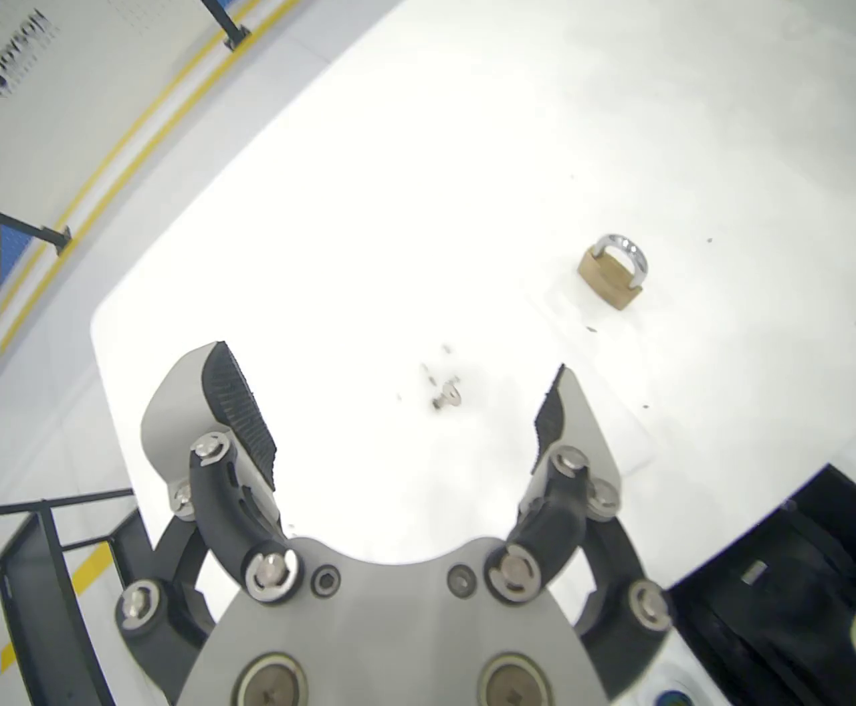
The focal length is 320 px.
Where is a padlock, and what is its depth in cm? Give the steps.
Location: (616, 285)
Opposite edges: (593, 246), (639, 292)
Apparent size = √((639 - 593)² + (292 - 246)²) = 65 px
Real size ≈ 4.2 cm
Distance = focal length × real size / apparent size = 320 × 4.2 / 65 = 20.7 cm
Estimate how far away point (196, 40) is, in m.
1.374
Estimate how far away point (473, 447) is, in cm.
24.1
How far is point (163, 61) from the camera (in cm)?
136.3
